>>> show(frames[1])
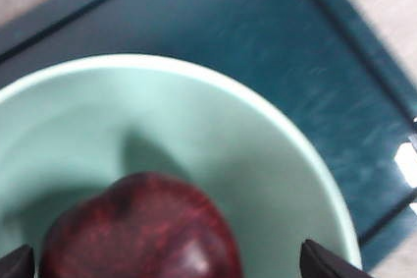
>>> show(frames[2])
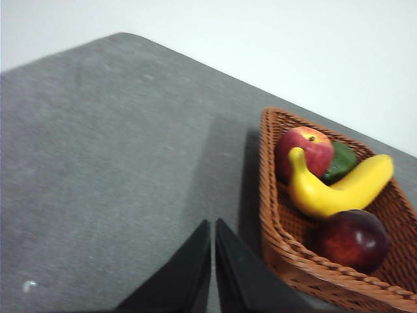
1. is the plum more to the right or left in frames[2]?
Right.
